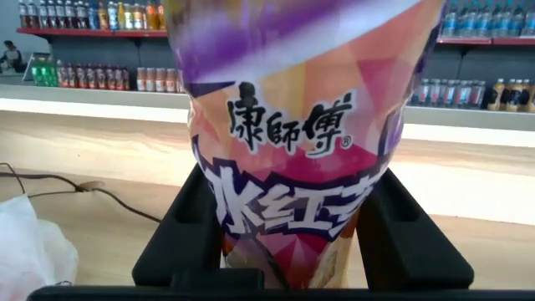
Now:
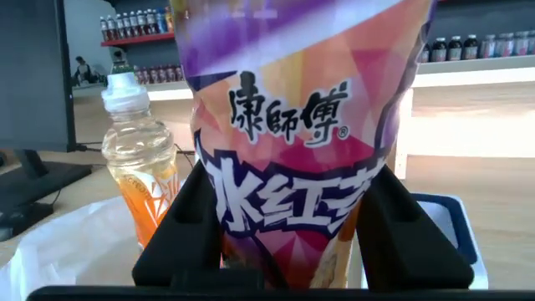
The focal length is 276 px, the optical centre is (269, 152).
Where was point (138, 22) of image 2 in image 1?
[65, 13]
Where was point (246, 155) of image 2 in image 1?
moved
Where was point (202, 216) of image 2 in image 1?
on the gripper
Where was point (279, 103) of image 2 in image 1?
moved
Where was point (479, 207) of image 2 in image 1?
hidden
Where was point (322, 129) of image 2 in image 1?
moved
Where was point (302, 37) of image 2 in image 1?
moved
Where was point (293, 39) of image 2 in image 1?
moved
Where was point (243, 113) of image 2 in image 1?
moved
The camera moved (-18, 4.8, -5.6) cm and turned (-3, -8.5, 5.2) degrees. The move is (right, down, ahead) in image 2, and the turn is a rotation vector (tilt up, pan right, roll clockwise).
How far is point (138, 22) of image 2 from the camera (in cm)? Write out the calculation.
Match in image 1: (65, 13)
Lens distortion: small
Without the rotation = (65, 13) rotated by (3, 8.5, -5.2) degrees = (107, 25)
Disparity in x = 107 - 138 = -31 px
Pixels from centre = 107 - 269 = -162 px
Depth = (focal length · move right - pixels from centre · move ahead) / disparity = (276 · (-18) - (-162) · (-5.6)) / (-31) = (-4968 - 907.2) / (-31) = -5875.2 / (-31) = 189.5 cm
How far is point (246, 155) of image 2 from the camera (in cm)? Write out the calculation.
Match in image 1: it moved, so can't triangulate
Estimated depth ≈ 6.4 cm
